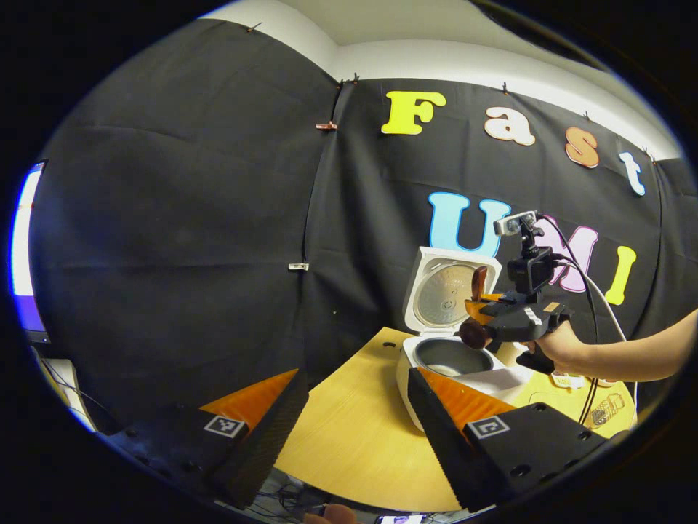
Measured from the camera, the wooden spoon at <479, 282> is 12.6 in away.
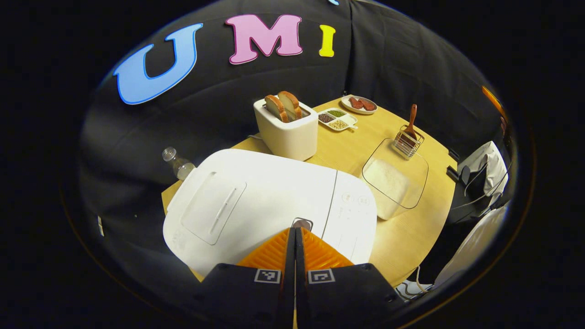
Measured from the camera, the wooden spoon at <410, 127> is 15.6 in away.
